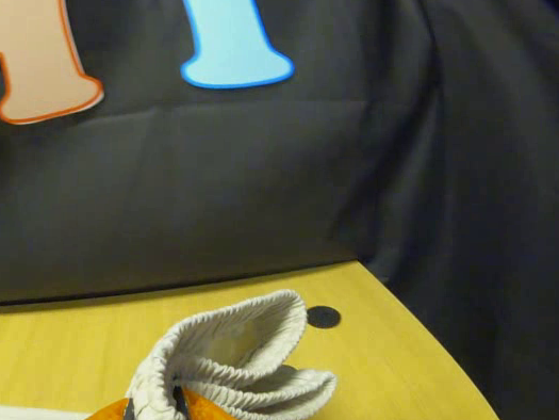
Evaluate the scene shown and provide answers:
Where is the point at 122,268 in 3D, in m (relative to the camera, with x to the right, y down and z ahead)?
(-0.193, 0.081, 0.385)

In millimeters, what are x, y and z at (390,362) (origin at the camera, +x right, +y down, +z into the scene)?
(130, 166, 314)

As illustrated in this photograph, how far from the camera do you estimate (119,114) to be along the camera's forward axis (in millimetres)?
318

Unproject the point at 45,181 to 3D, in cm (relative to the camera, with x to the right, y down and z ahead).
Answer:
(-25.1, -4.4, 31.0)

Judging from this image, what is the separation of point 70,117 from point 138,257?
0.208 m

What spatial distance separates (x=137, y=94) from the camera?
317 mm

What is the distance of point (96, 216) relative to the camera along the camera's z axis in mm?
349

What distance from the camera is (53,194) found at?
31.9 centimetres

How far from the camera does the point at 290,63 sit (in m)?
0.373

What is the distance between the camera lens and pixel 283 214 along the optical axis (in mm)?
454

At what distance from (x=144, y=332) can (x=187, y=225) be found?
0.153 metres

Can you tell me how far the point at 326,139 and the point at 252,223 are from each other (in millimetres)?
157

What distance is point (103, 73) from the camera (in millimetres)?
293

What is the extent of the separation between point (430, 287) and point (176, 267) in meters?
0.455

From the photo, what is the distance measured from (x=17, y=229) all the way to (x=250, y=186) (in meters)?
0.292

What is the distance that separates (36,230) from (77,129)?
148mm

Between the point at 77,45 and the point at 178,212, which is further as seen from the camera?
the point at 178,212

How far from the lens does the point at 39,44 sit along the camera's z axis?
0.815 ft

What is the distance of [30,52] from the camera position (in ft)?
0.810

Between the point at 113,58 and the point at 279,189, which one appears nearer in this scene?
the point at 113,58
